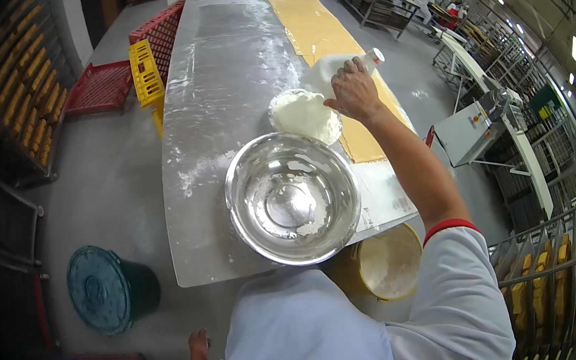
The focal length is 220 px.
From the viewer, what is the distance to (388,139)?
1.224ft

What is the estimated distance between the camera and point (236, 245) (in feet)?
1.926

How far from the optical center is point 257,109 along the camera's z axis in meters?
0.784

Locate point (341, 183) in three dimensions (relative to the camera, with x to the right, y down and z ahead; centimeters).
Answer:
(15.3, 0.9, 63.1)

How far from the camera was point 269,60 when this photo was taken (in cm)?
92.5

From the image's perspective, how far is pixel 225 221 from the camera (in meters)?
0.604

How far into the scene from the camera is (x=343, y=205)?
1.994 ft

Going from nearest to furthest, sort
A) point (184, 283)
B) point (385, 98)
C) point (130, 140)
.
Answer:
point (184, 283) → point (385, 98) → point (130, 140)

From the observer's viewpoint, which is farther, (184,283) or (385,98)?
(385,98)

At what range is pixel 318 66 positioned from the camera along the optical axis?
49.0 centimetres

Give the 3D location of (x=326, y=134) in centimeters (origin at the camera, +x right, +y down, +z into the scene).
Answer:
(12.5, -14.6, 70.3)

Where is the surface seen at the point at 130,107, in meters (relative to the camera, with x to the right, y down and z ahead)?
(-1.624, -0.702, 1.764)

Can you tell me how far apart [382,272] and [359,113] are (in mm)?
1359

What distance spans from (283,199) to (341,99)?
34.8 centimetres

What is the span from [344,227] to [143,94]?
3.713ft

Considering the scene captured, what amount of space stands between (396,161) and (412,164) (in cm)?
3.9

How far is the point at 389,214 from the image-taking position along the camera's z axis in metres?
0.704

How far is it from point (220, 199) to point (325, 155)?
0.335m

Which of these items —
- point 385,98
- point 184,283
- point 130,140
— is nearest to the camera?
point 184,283

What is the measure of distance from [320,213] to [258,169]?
22.6 centimetres

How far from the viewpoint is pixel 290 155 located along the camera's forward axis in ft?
2.263
